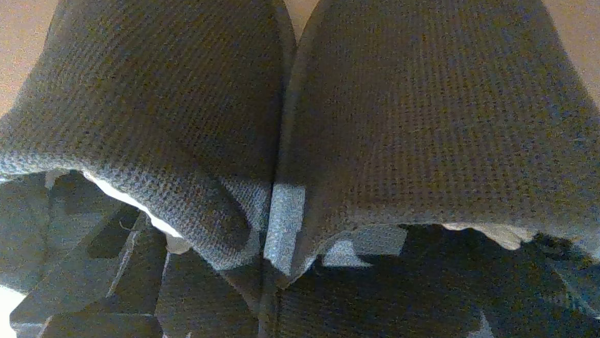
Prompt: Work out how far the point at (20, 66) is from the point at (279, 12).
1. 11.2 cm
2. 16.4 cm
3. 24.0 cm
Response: 1

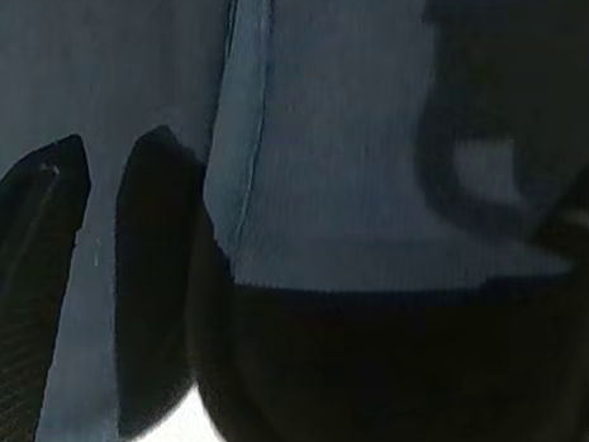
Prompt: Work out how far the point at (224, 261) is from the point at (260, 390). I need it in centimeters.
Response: 2.0 cm

